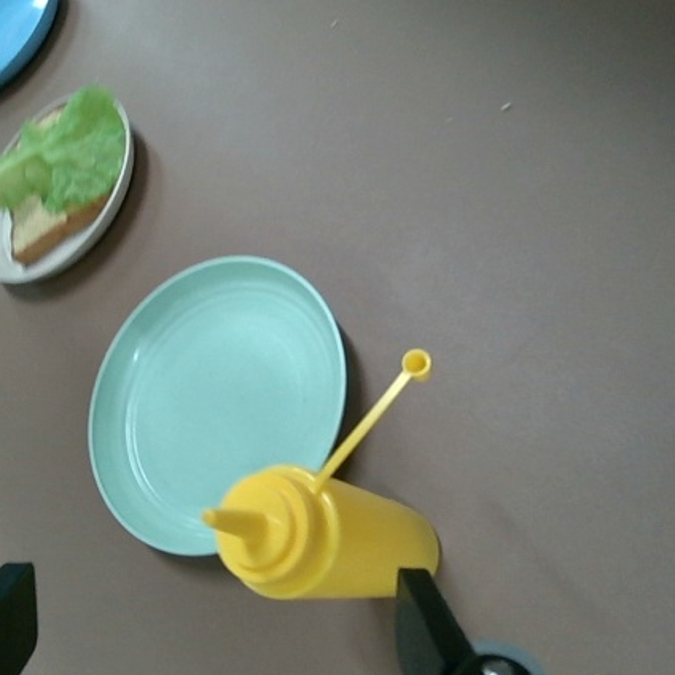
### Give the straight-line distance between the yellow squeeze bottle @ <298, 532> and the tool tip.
about 4.9 centimetres

